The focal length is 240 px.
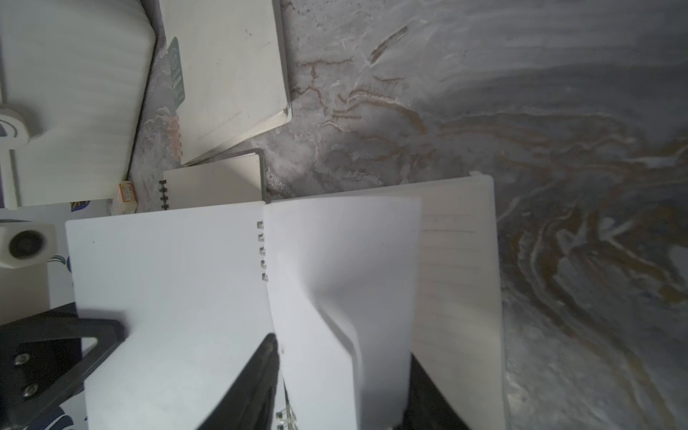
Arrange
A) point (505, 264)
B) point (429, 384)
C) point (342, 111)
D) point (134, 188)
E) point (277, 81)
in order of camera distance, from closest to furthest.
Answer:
point (429, 384) → point (505, 264) → point (342, 111) → point (277, 81) → point (134, 188)

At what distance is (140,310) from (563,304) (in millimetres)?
263

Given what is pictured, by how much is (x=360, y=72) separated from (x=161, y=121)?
0.993 feet

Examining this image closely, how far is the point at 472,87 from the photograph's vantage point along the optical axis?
10.8cm

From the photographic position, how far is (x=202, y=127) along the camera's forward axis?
0.824ft

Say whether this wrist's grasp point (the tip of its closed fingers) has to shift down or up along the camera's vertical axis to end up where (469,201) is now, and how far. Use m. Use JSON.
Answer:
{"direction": "up", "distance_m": 0.055}

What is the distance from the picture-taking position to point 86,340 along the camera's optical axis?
19.3cm

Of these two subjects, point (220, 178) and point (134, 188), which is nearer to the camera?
point (220, 178)

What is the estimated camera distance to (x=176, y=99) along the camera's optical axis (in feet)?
0.919

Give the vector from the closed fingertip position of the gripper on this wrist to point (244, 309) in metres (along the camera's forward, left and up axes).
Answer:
(0.068, 0.061, -0.011)

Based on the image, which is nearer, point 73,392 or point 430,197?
point 430,197

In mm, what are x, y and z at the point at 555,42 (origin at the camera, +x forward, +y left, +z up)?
(91, -85, 60)

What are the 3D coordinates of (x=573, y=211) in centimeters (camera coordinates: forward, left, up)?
(9.2, -9.1, 0.0)

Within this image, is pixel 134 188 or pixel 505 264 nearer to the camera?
pixel 505 264

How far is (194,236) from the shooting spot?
17.1 centimetres

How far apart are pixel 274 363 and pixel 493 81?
0.136m

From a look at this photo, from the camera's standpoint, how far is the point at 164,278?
181 mm

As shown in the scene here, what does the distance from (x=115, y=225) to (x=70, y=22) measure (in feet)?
0.743

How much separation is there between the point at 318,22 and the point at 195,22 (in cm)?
16.5

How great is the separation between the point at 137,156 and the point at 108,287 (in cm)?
27.0

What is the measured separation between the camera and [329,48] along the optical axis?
151mm

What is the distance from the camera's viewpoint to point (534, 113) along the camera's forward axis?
0.097 m

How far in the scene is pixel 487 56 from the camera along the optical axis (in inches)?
4.10

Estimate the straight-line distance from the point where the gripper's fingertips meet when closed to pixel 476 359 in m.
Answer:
0.072

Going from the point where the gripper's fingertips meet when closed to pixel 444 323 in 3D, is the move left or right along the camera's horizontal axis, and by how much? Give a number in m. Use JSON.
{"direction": "right", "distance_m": 0.056}

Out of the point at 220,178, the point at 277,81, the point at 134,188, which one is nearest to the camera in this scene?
the point at 277,81

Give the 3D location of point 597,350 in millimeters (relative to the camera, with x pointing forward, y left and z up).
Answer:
(90, -99, -49)
